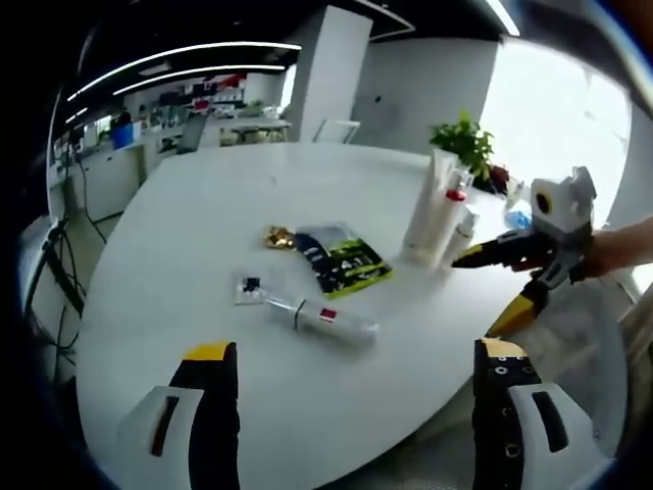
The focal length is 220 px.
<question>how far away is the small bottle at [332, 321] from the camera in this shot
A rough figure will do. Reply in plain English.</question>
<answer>The scene depth at the small bottle at [332, 321] is 21 cm.</answer>
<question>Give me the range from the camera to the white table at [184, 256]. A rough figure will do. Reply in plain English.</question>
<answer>From the viewpoint of this photo, the white table at [184, 256] is 26 cm away.</answer>
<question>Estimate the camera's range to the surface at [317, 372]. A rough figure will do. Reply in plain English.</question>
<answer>From the lens, the surface at [317, 372] is about 18 cm away.</answer>
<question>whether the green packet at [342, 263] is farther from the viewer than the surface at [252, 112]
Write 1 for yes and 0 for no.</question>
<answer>0</answer>
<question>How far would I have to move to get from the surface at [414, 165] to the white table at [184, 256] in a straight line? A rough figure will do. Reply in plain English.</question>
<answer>Going straight from the surface at [414, 165] to the white table at [184, 256] covers 110 cm.</answer>
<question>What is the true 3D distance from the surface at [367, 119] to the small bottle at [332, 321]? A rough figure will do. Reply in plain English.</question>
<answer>The actual distance between the surface at [367, 119] and the small bottle at [332, 321] is close to 342 cm.</answer>
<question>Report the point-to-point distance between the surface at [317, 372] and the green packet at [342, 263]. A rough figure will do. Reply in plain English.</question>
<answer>Going straight from the surface at [317, 372] to the green packet at [342, 263] covers 17 cm.</answer>
